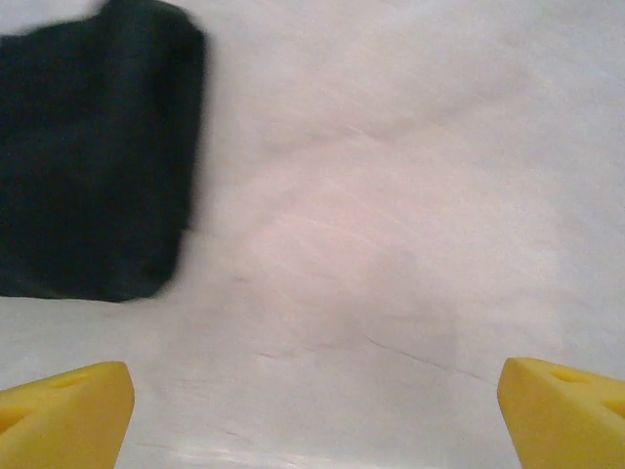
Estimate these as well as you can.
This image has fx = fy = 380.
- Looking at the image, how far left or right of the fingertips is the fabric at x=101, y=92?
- Left: 12.5 centimetres
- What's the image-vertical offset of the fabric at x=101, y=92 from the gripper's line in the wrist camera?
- Up: 4.9 centimetres
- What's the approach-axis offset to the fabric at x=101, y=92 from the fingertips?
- Approximately 17.1 centimetres
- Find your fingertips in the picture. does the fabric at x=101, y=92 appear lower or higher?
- Higher
